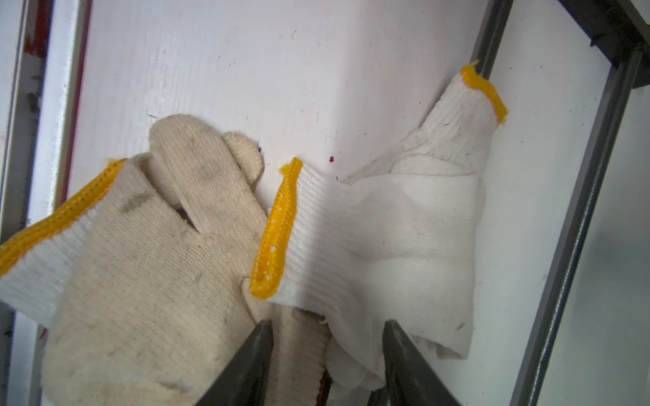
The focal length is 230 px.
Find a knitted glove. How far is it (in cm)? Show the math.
Position in the image: (152, 324)
Opposite edges: (85, 245), (250, 314)
Size in pixels = sqrt((250 - 85)**2 + (314 - 245)**2) = 179 px
Physical size ~ 7.3 cm
Depth = focal length * physical size / size in pixels = 230 * 7.3 / 179 = 9.4 cm
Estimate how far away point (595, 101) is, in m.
0.25
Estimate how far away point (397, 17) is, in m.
0.16
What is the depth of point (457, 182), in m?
0.15
